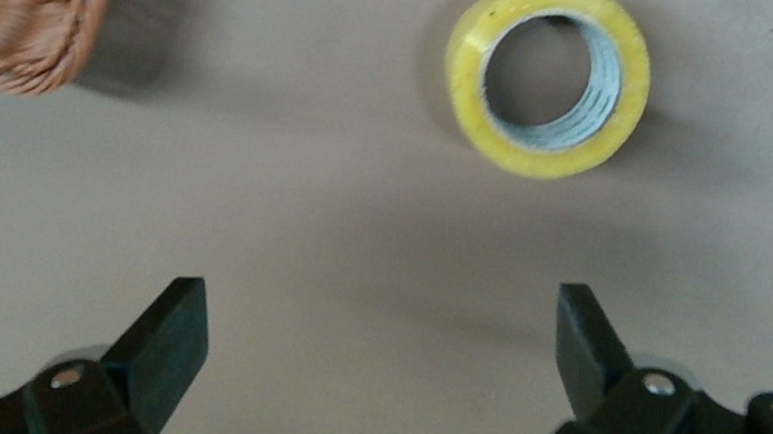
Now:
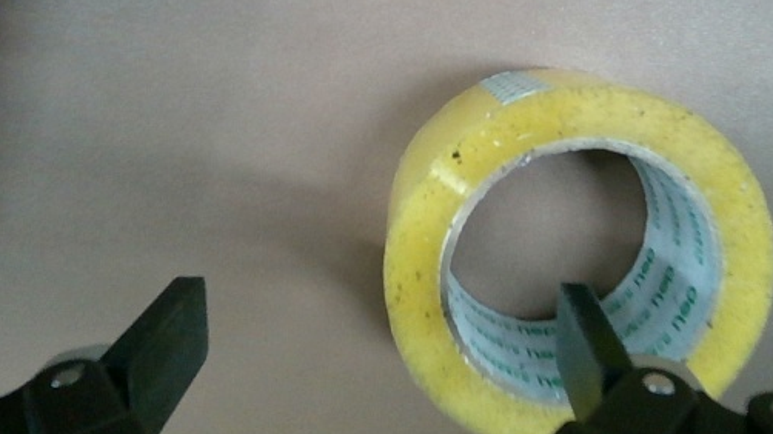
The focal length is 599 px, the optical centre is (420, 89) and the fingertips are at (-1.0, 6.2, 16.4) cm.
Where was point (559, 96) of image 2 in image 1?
out of view
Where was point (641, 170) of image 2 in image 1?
[587, 36]
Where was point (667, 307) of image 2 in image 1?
[596, 109]
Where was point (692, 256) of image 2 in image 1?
[609, 80]
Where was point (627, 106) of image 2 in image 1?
out of view
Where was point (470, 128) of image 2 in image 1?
[499, 1]
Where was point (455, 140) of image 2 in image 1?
[491, 6]
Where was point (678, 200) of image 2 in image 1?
[604, 51]
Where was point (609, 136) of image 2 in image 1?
[568, 8]
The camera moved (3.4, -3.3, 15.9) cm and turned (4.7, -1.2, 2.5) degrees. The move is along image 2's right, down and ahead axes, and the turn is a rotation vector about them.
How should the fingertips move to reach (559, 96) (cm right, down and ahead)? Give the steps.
Same point in image 1: out of view, so can't triangulate
Depth: about 15.5 cm
Right of the camera = (x - centre x) * depth / focal length = (559 - 420) * 15.5 / 599 = 3.6 cm
Down from the camera = (y - centre y) * depth / focal length = (96 - 89) * 15.5 / 599 = 0.2 cm
Offset = (right, down, depth) - fingertips = (3.6, 0.2, 15.5) - (-1.0, 6.2, 16.4) = (4.6, -6.0, -0.9) cm
Would closing now pinch that exact spot? no
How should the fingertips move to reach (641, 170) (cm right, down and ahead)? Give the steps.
Same point in image 1: (587, 36)
Lens distortion: small
With the camera's turn undone = (587, 36) rotated by (-4.7, 1.2, -2.5) degrees = (598, 78)
Shift in y = 78 - 170 = -92 px
Pixels from centre = 78 - 89 = -11 px
Depth = (focal length * move down - pixels from centre * move ahead) / shift = (599 * (-3.3) - (-11) * 15.9) / (-92) = (-1976.7 - (-174.9)) / (-92) = -1801.8 / (-92) = 19.6 cm
Right of the camera = (x - centre x) * depth / focal length = (641 - 420) * 19.6 / 599 = 7.2 cm
Down from the camera = (y - centre y) * depth / focal length = (170 - 89) * 19.6 / 599 = 2.7 cm
Offset = (right, down, depth) - fingertips = (7.2, 2.7, 19.6) - (-1.0, 6.2, 16.4) = (8.2, -3.5, 3.2) cm
Would closing now pinch that exact spot? no
